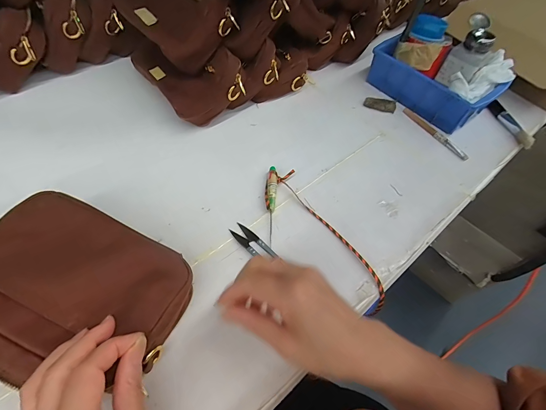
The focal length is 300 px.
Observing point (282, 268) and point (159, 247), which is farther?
point (159, 247)

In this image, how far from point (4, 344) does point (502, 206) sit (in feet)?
3.10

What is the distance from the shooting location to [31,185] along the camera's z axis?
0.39 metres

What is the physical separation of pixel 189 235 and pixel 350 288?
0.20 metres

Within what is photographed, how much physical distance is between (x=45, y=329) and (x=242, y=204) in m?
0.23

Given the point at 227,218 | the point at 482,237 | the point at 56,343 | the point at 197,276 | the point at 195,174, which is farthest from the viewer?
the point at 482,237

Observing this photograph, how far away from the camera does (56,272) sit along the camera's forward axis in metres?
0.26

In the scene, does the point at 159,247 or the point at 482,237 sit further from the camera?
the point at 482,237

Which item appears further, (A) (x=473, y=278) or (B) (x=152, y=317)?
(A) (x=473, y=278)

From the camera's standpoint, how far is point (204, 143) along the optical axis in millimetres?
457

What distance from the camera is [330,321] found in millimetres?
220

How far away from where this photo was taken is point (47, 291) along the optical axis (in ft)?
0.82

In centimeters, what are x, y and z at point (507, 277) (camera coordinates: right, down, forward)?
(66.9, 20.6, 86.3)

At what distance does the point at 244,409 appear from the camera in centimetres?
26.5

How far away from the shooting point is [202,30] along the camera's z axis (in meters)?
0.38

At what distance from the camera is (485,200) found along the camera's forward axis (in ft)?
2.53

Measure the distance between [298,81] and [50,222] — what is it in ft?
1.32

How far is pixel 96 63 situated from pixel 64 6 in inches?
3.72

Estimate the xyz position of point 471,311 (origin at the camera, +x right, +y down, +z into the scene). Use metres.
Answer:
(0.694, 0.374, 1.058)

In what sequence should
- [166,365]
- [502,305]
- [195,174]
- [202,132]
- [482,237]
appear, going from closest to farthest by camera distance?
[166,365] → [195,174] → [202,132] → [482,237] → [502,305]

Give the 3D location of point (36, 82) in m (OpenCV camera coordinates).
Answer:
(-0.389, -0.202, 0.497)

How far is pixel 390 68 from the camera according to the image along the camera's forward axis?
513mm

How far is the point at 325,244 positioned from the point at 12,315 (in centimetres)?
29.8
